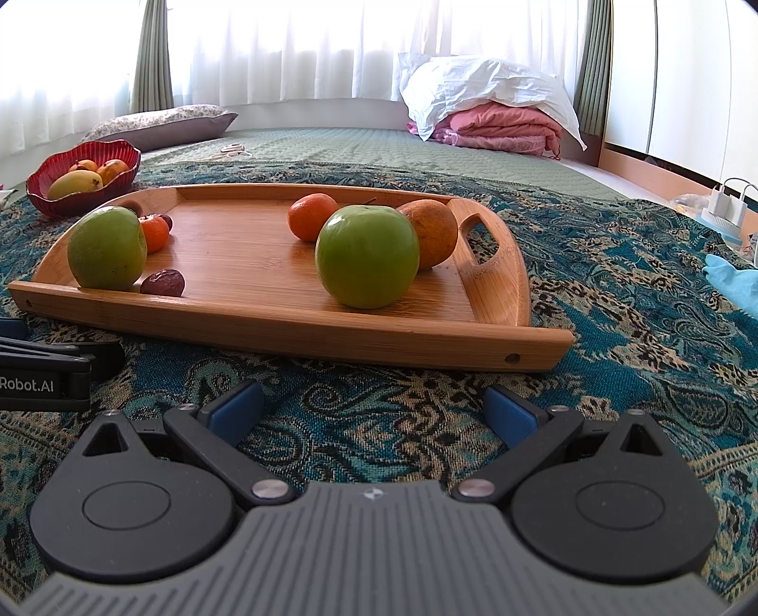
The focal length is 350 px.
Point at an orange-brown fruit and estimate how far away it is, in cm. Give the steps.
Pixel: (432, 232)
Edges: (421, 199), (444, 261)
Size in the image = √((444 − 421)² + (261 − 199)²) = 66 px
Physical size ≈ 4.4 cm
Depth = focal length × physical size / size in the image = 350 × 4.4 / 66 = 23.3 cm
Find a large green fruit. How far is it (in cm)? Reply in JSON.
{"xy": [106, 247], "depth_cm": 16.2}
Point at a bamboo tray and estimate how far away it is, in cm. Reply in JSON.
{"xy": [294, 327], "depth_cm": 15.8}
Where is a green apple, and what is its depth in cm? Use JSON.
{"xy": [365, 256], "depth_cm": 17.8}
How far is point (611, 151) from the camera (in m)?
1.25
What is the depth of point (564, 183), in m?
0.76
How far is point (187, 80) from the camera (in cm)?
137.5
